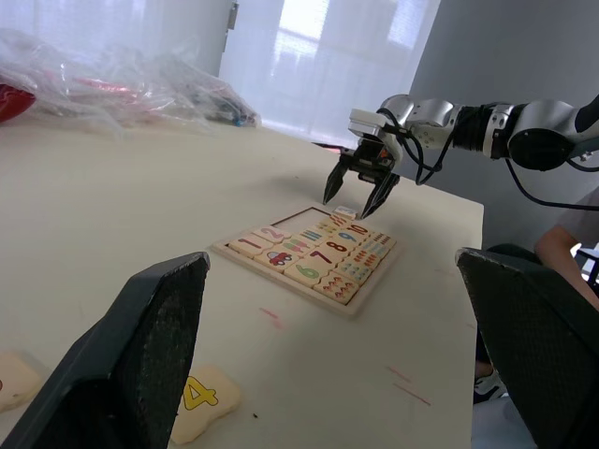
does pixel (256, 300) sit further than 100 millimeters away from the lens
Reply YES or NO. YES
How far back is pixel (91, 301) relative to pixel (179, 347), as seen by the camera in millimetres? 123 millimeters
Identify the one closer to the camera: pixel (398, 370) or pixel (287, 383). Pixel (287, 383)
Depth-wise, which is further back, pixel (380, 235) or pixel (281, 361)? Pixel (380, 235)
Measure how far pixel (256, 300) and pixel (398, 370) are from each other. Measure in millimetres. 99 millimeters
